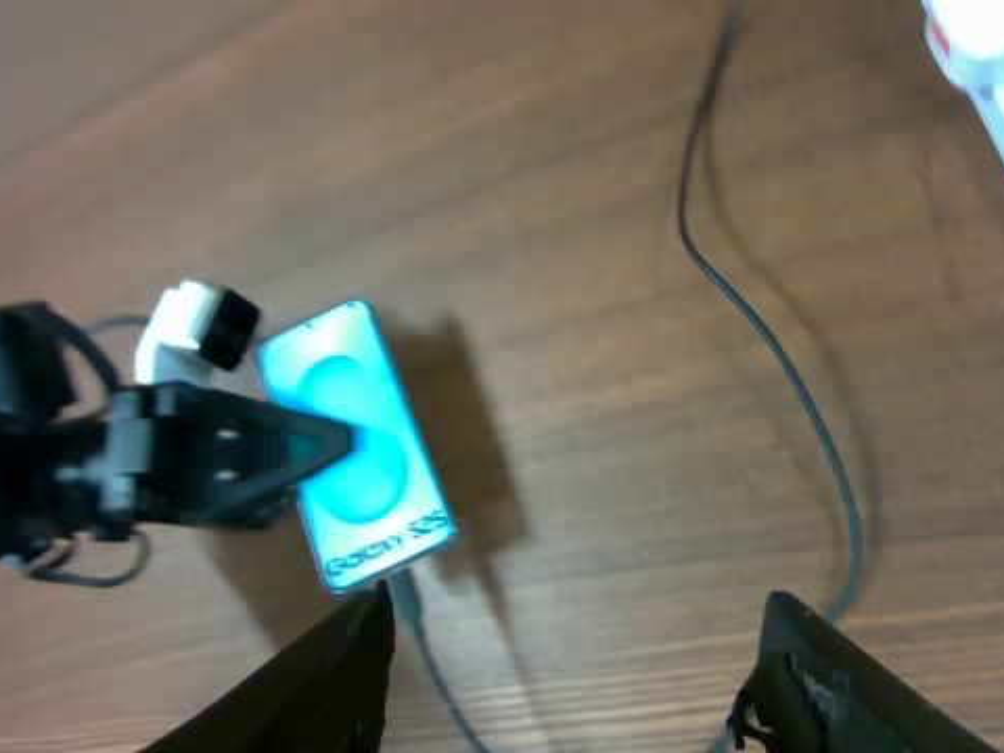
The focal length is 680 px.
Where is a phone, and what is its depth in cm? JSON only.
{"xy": [375, 509], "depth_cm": 33.6}
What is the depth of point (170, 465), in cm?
32.3
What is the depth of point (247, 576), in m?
0.42
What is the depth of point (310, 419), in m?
0.34
